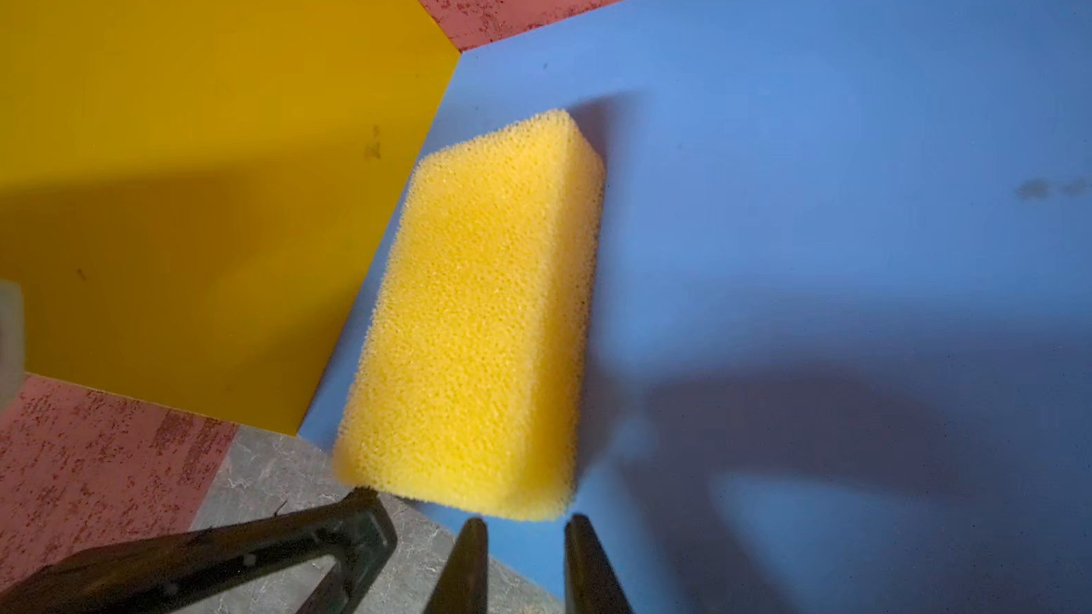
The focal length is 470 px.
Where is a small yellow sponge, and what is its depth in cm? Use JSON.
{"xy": [458, 424], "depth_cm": 12.1}
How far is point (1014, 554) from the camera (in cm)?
7.7
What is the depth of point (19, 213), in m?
0.14
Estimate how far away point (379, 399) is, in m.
0.14
